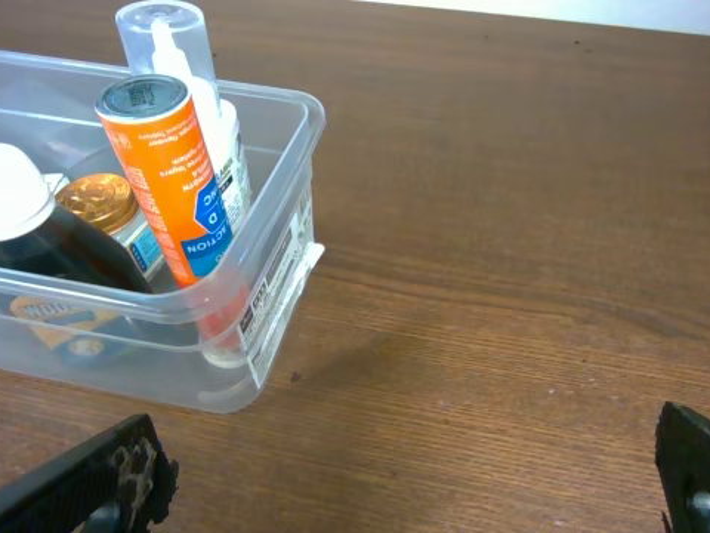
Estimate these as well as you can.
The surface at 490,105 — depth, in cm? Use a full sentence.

Looking through the camera, the surface at 490,105 is about 40.4 centimetres away.

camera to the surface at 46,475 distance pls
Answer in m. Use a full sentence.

Along the camera's viewing axis, the surface at 46,475 is 0.072 metres out.

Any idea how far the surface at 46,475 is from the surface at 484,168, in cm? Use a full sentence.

A string stretched from the surface at 46,475 to the surface at 484,168 would measure 32.7 centimetres.

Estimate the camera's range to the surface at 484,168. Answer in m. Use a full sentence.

The distance from the camera to the surface at 484,168 is 0.349 metres.

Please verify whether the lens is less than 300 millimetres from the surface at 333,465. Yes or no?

yes

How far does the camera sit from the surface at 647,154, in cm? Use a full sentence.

The z-distance from the camera to the surface at 647,154 is 35.6 centimetres.

